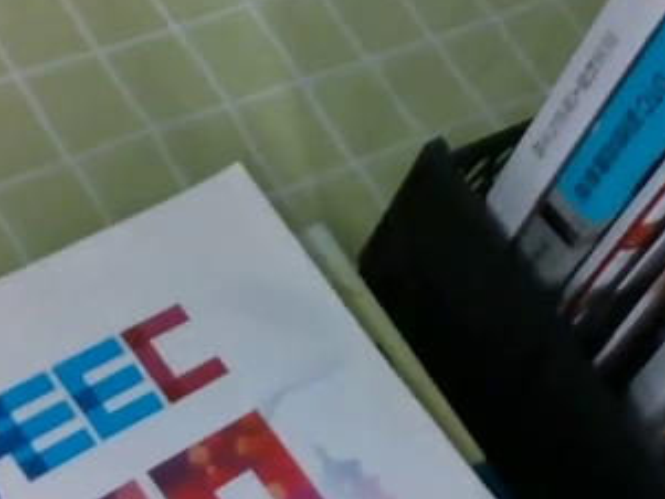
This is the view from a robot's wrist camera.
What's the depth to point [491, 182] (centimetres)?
52.6 centimetres.
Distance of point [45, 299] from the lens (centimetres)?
46.6 centimetres.
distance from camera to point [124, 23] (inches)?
25.5 inches.
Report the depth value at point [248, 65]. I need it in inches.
25.8 inches.
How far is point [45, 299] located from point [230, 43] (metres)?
0.232 metres.
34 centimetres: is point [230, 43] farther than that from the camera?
Yes.
